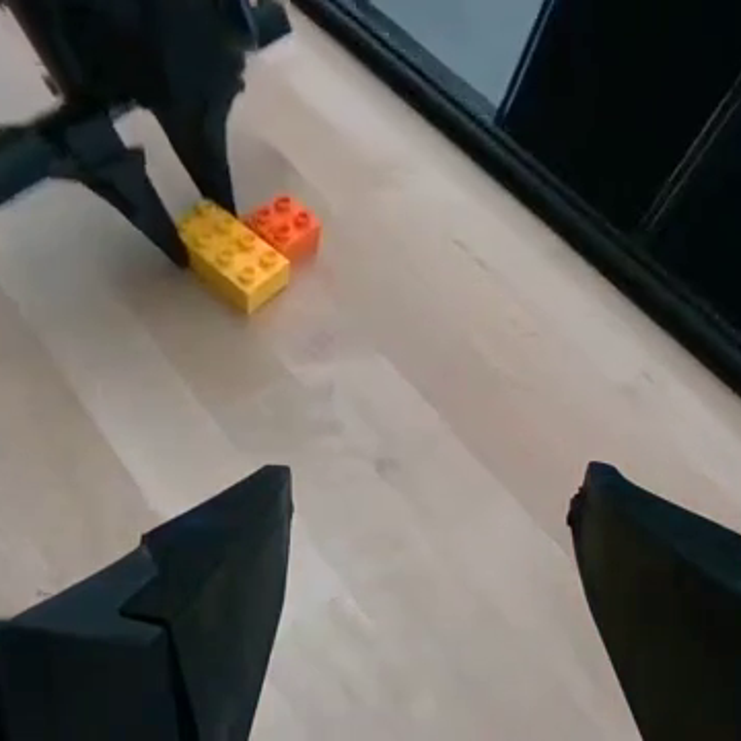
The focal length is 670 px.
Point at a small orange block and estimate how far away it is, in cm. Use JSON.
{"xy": [283, 223], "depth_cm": 37.3}
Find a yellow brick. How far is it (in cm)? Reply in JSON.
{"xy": [237, 264], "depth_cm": 35.5}
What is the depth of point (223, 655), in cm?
7.1
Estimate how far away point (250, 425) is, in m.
0.325
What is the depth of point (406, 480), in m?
0.323
